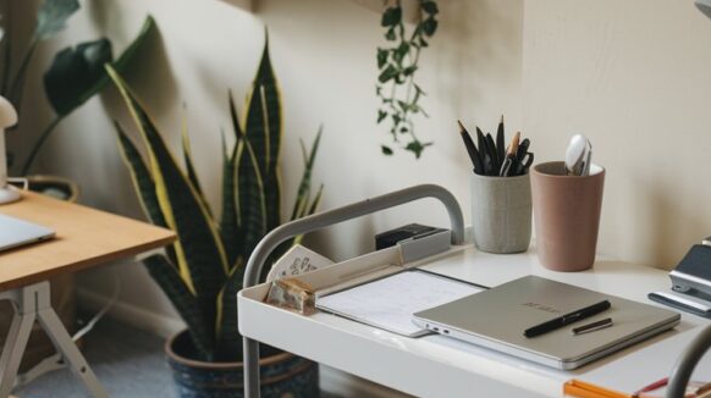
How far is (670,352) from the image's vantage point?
5.70 feet

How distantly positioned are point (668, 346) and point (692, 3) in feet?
1.96

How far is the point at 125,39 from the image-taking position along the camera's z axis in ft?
11.9

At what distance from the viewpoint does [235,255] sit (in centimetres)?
310

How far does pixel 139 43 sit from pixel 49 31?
256 mm

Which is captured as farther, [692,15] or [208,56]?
[208,56]

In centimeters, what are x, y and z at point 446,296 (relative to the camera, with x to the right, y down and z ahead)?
(14, 15, 196)

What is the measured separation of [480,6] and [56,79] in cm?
136

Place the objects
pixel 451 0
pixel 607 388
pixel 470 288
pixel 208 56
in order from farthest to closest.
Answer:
pixel 208 56 → pixel 451 0 → pixel 470 288 → pixel 607 388

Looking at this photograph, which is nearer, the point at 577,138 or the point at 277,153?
the point at 577,138

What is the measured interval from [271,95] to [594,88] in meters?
1.02

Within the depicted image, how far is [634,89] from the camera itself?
2143mm

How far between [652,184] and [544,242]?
0.22 m

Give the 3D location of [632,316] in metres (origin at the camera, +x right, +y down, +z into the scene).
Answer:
(0.39, 0.17, 1.82)

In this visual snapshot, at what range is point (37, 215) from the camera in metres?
2.66

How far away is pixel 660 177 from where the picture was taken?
84.4 inches

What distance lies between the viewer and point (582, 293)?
6.28 ft

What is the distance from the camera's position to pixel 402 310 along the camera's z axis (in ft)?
6.23

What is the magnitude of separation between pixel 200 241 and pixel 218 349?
0.28 m

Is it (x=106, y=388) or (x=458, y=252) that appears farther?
(x=106, y=388)

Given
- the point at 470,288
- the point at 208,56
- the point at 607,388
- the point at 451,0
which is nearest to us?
the point at 607,388

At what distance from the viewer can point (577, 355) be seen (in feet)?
5.47

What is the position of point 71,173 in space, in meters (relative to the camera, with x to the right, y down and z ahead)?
(-0.88, -0.08, 3.91)
